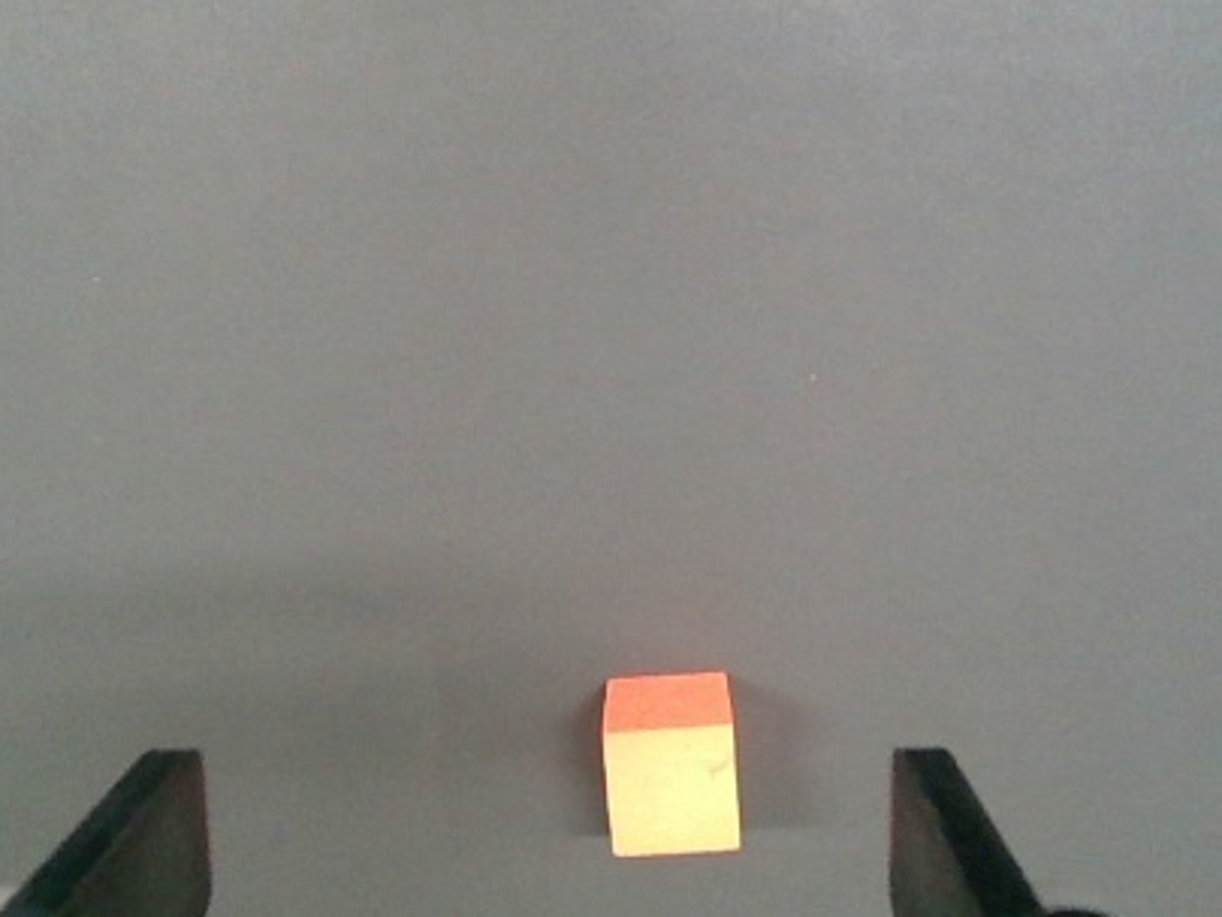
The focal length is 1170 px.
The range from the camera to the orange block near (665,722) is 54.2cm.
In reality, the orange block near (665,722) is 6.0cm wide.
